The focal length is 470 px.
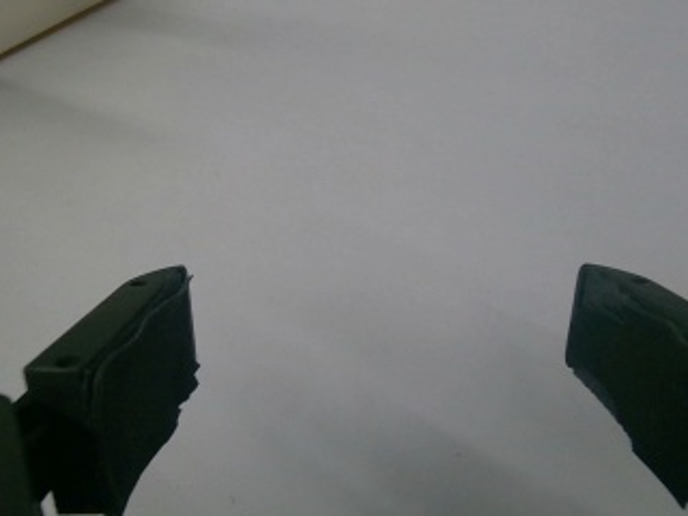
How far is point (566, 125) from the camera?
0.689 ft

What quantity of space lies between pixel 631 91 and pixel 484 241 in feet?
0.41

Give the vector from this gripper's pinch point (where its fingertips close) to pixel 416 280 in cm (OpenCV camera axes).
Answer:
(1.7, -0.1, 5.1)

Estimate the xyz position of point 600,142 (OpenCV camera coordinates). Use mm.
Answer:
(111, -49, 201)

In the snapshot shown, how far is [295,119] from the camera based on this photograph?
0.23 meters

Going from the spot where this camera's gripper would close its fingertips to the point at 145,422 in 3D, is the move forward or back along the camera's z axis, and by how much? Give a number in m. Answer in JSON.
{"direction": "back", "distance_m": 0.038}

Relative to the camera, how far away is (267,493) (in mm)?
124

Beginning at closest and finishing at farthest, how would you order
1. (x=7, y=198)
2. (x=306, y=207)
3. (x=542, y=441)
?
(x=542, y=441) → (x=306, y=207) → (x=7, y=198)

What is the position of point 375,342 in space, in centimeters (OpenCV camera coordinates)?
(1.0, 2.7, 15.0)

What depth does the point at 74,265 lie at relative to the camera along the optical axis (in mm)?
186

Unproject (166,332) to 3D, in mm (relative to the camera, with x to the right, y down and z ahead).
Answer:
(-31, 13, 82)

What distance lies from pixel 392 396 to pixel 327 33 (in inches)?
9.47

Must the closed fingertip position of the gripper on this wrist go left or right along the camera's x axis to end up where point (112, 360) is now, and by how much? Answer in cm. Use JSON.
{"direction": "left", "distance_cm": 4.1}

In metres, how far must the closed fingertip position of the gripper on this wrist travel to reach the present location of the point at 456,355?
0.05

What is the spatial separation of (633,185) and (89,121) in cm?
26.9

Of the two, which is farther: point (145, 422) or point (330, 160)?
point (330, 160)

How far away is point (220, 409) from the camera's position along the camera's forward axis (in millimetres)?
140

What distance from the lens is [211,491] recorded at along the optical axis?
0.12m

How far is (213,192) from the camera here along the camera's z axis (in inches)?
8.06

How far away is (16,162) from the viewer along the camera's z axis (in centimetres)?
23.8

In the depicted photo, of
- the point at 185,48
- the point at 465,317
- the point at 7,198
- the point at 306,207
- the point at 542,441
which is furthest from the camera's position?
the point at 185,48

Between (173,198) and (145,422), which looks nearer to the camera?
(145,422)

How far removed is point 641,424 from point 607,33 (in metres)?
0.26

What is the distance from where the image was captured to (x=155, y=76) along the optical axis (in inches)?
11.08

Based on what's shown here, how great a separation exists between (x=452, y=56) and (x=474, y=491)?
22.2 cm

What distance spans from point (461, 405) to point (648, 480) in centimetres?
4.8

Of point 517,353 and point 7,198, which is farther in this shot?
point 7,198
